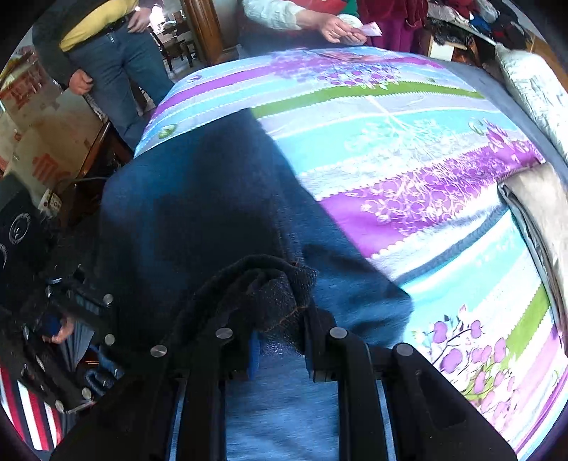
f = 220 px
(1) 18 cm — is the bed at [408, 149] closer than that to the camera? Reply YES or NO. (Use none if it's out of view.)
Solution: NO
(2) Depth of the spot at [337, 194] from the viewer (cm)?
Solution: 21.4 cm
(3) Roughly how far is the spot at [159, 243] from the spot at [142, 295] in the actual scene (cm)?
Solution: 5.4 cm
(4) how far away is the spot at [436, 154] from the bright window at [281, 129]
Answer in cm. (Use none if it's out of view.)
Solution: none
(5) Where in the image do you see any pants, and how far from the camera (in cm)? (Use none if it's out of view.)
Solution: [195, 205], 20.6 cm
